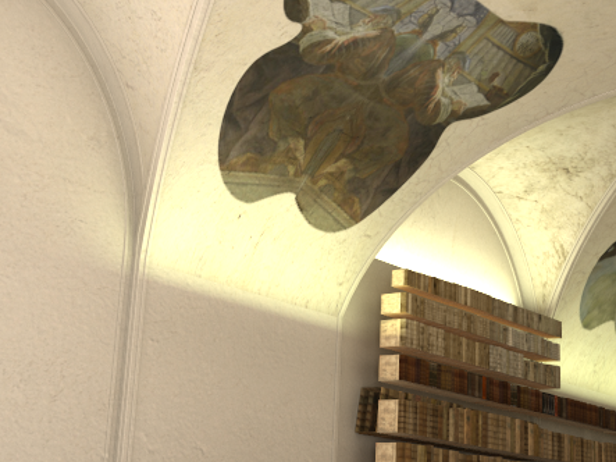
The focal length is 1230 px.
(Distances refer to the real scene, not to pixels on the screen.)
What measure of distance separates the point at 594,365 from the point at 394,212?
630cm

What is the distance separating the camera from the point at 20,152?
10503mm

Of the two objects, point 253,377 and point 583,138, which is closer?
point 253,377

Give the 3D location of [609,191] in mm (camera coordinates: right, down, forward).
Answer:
(3975, -524, 16183)

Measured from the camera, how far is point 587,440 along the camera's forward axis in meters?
17.2

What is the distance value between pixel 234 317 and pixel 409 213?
2.74 m

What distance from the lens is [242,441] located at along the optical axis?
12256 mm

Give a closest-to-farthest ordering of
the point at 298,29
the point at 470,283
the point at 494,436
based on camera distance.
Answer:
the point at 298,29 < the point at 494,436 < the point at 470,283

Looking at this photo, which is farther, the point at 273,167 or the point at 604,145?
the point at 604,145

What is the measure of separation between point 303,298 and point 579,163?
4.79 meters

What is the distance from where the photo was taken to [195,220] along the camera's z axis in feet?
38.7

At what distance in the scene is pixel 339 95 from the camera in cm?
1215

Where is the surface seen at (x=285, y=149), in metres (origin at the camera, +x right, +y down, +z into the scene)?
(-0.22, -0.81, 12.20)

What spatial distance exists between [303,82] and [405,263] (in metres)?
4.05

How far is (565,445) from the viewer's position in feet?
54.5

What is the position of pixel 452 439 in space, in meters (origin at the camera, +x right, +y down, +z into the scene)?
(1.67, 2.39, 14.33)

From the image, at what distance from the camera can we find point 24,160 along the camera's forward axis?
1053cm

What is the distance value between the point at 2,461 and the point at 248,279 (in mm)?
3400

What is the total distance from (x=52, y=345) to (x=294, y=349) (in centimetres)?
323

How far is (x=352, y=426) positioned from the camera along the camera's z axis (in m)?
13.9

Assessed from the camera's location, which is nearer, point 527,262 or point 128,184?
point 128,184

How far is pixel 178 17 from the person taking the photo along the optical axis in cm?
1063

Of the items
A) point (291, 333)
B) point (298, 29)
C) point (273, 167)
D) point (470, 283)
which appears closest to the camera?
point (298, 29)
